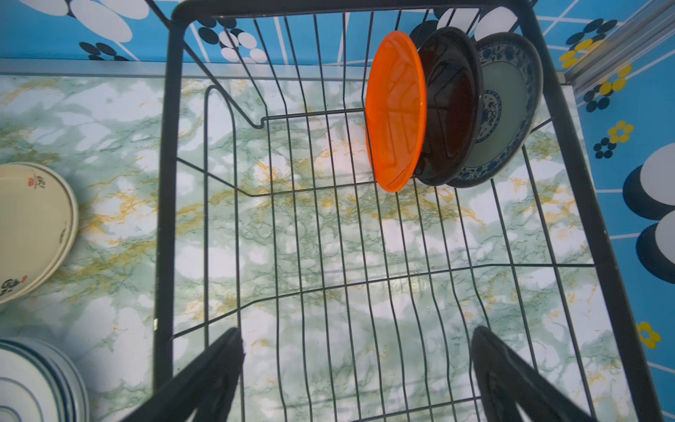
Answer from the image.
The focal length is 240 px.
left or right for the orange plate @ <396, 109>
right
What lateral and vertical jog brings the TCP onto the line toward the teal-patterned plate @ <507, 109> (cm)? Positive means left and up.
[-15.4, 6.4]
depth of the black plate @ <451, 106>
(in cm)
24.5
How far should you strafe to line up with the black plate @ <451, 106> (cm)? Positive means left.
-10.2
on the wrist cam picture how far up or down is the orange plate @ <396, 109> from where the fingers aim
(in cm) Positive means up.
6.1
How much does the wrist need to advance for the fingertips to be even with the teal-patterned plate @ <507, 109> (cm)?
18.9
With 40cm more along my pointing direction, would I still be short of the orange plate @ <396, 109>? True or false?
false
